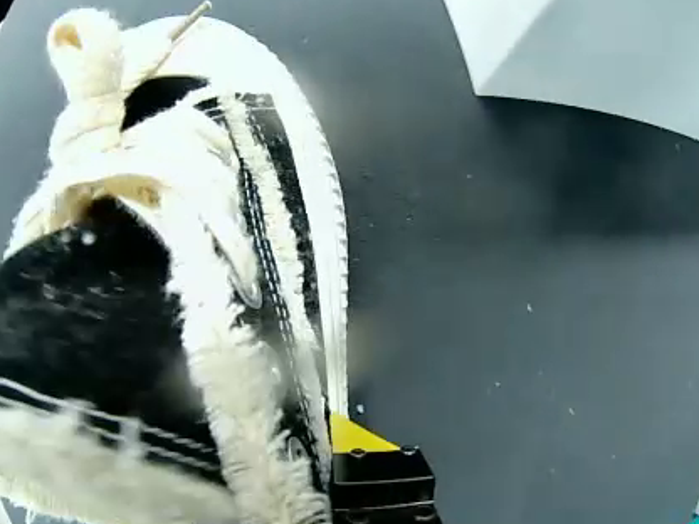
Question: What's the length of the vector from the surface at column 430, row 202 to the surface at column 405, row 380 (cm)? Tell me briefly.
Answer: About 8.1 cm, straight-line.

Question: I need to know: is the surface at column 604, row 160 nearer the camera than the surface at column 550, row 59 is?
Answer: No.

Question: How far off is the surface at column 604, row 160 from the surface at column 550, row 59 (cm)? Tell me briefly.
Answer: Roughly 7.8 cm in a straight line.

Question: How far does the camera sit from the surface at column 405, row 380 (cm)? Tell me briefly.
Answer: Close to 15.3 cm.

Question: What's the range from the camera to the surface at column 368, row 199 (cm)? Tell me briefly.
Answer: It's 15.6 cm away.

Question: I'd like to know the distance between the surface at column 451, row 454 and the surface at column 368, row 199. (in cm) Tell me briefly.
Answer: I get 12.9 cm.

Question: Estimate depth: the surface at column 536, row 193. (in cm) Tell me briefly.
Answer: Around 16.0 cm.

